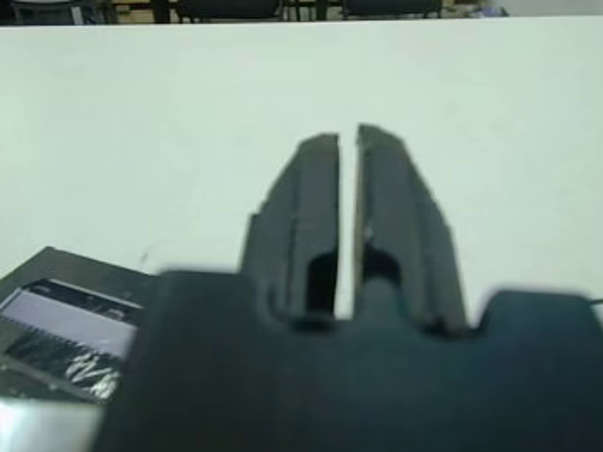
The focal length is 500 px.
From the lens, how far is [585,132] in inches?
13.90

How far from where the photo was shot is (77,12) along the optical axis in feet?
7.844

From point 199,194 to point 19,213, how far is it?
99 millimetres

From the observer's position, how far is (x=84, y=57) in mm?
517

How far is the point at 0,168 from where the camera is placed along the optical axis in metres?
0.343

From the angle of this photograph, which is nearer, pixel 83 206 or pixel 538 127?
pixel 83 206

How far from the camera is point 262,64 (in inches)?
19.27

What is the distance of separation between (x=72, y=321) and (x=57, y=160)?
0.646 ft

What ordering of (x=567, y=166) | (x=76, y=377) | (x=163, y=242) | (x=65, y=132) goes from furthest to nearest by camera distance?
(x=65, y=132) → (x=567, y=166) → (x=163, y=242) → (x=76, y=377)

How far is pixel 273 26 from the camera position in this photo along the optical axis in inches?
23.10

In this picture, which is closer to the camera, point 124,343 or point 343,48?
point 124,343

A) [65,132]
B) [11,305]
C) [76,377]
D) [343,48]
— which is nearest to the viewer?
[76,377]

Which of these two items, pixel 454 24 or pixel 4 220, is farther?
pixel 454 24

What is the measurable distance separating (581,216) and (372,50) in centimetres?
30.9

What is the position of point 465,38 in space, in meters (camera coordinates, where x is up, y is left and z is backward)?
(0.209, -0.182, -0.537)

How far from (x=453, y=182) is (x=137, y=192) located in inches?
7.58

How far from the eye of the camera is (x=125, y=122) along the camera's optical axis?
39.1cm

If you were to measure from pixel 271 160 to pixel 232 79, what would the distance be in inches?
6.02

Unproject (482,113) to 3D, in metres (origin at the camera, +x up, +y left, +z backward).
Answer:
(0.088, -0.142, -0.382)

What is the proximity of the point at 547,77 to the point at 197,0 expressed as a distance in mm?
2044

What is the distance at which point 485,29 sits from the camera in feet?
1.838

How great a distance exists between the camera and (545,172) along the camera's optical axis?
12.26 inches

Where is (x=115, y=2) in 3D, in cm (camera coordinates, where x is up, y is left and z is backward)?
(111.1, 92.1, -251.5)
